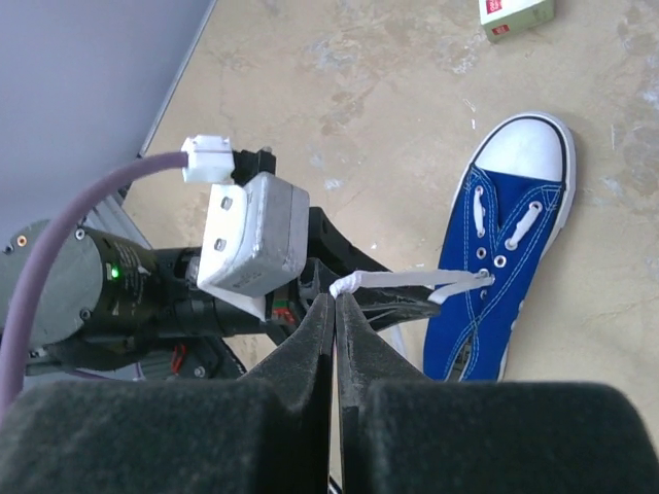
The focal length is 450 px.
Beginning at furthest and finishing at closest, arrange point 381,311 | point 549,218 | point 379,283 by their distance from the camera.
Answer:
1. point 549,218
2. point 381,311
3. point 379,283

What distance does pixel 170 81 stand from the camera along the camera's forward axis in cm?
71.1

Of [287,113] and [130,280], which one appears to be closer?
[130,280]

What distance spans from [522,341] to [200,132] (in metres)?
0.486

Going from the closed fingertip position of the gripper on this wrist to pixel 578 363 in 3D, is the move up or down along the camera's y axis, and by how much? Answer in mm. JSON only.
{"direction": "down", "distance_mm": 76}

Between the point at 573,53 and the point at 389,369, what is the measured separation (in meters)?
0.389

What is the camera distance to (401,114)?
45.1 centimetres

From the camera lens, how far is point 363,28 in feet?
1.582

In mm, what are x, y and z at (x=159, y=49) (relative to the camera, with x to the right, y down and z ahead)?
(-254, -294, 673)

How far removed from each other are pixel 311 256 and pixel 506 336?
0.187m

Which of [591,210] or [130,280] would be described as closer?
[130,280]

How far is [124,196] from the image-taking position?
742mm

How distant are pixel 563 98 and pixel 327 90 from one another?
9.66 inches

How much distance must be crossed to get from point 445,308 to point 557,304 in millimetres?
91

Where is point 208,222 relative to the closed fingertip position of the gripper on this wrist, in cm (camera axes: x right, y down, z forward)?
(-5.4, -2.8, 4.5)

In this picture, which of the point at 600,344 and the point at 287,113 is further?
the point at 287,113

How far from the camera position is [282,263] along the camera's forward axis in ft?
0.594

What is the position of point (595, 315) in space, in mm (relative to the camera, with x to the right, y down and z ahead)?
(211, 54, 346)

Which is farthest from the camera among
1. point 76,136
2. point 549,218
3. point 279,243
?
point 76,136

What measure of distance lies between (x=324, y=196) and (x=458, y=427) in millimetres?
473

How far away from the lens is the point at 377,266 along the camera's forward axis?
0.291 meters

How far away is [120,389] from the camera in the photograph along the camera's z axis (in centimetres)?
3.4

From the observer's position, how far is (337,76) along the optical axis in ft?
1.635

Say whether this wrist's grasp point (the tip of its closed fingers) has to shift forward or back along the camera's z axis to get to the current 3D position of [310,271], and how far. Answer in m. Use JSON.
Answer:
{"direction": "forward", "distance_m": 0.079}

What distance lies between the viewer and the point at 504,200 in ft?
1.149

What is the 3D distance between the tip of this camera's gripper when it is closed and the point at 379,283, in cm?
11.2

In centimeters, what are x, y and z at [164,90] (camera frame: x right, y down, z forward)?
(-26.1, -24.8, 71.3)
